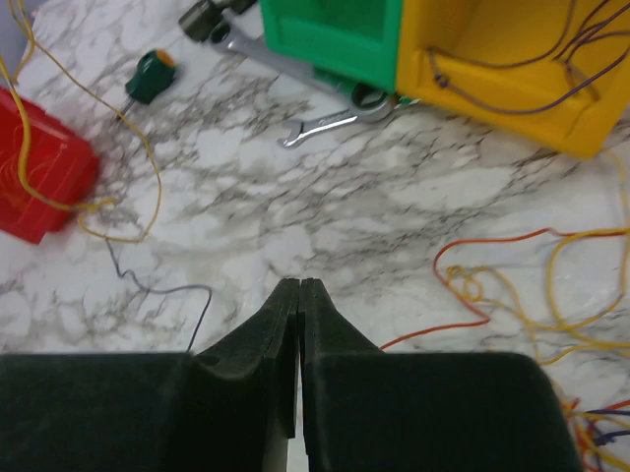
**Question:** From this vantage point, how far off is the red bin located at x=39, y=177?
Options: 0.411 m | 0.885 m
**Answer:** 0.411 m

**Question:** what depth is the table located at x=394, y=206 at
Options: 0.468 m | 0.149 m | 0.264 m
**Answer:** 0.264 m

**Question:** Which one is more in the foreground, the spot at x=405, y=84 or the spot at x=332, y=406?
Options: the spot at x=405, y=84 | the spot at x=332, y=406
**Answer:** the spot at x=332, y=406

**Question:** What's the camera's distance to the spot at x=184, y=51?
Options: 0.756 m | 0.423 m
**Answer:** 0.423 m

**Question:** Are the camera and the spot at x=104, y=410 separated by more than 0.02 m?
Options: No | Yes
**Answer:** Yes

**Question:** Along the viewing direction, how far away is the spot at x=163, y=315?
Options: 0.476 m | 0.333 m
**Answer:** 0.333 m

**Question:** Estimate the distance from the camera to the spot at x=60, y=121.
Options: 0.312 m | 0.498 m | 0.795 m | 1.270 m
**Answer:** 0.498 m

